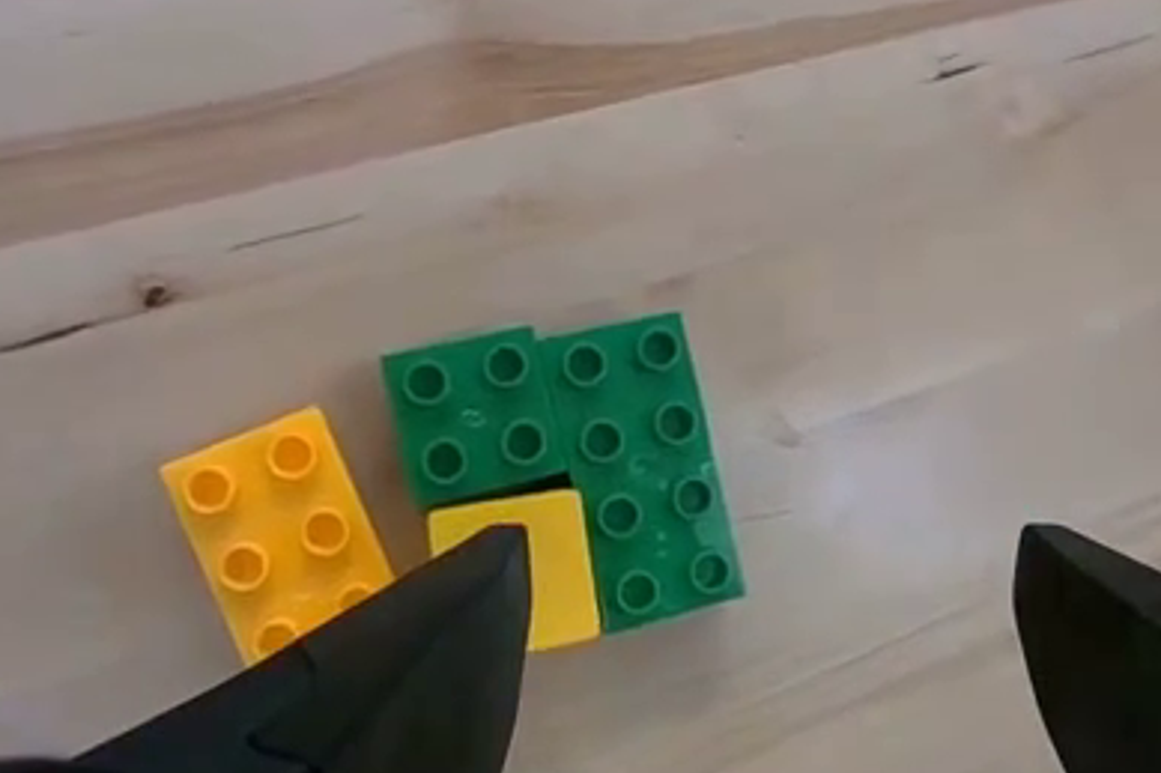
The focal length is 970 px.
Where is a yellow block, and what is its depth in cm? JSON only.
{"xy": [276, 520], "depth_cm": 19.0}
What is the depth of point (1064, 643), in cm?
9.5
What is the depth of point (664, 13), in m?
0.236
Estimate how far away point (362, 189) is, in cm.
21.7
